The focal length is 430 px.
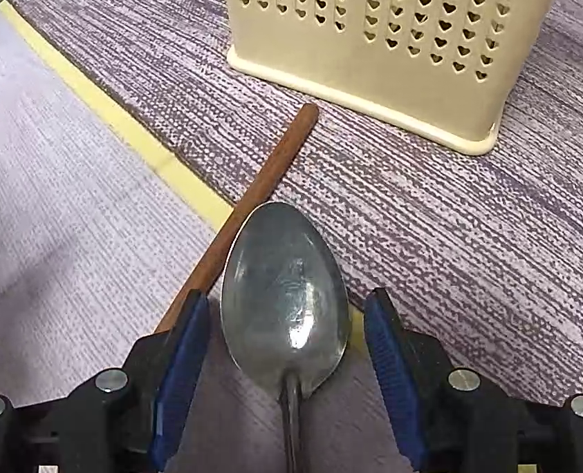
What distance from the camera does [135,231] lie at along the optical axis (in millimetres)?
145

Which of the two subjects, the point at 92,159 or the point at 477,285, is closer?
the point at 477,285

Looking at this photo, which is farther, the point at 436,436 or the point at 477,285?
the point at 477,285

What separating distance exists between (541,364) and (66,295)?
16.0 cm

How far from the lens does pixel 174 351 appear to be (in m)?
0.091

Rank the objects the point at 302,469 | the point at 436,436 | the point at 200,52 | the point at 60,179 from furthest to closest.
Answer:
the point at 200,52 > the point at 60,179 > the point at 302,469 > the point at 436,436

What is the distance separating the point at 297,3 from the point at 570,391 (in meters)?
0.175

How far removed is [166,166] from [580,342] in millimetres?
169

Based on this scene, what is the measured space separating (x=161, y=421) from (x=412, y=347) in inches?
2.23

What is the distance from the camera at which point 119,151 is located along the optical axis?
0.165 meters

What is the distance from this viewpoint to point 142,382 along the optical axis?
0.082 meters

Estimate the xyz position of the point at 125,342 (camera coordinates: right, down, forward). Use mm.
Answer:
(-51, 34, 124)

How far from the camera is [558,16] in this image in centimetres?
23.8

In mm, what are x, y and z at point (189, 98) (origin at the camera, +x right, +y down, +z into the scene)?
(-47, -62, 182)

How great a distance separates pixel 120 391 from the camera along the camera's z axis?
0.249 feet

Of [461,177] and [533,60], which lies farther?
[533,60]

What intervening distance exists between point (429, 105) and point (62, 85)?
0.181m

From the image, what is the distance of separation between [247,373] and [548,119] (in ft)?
0.591

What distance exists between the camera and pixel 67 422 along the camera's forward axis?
66mm

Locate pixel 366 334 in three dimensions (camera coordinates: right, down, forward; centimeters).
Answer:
(2.1, 2.8, 11.7)

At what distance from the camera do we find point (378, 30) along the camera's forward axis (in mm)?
141

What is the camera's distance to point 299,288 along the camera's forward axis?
0.117 m

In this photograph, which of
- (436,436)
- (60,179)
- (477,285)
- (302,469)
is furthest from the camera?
(60,179)
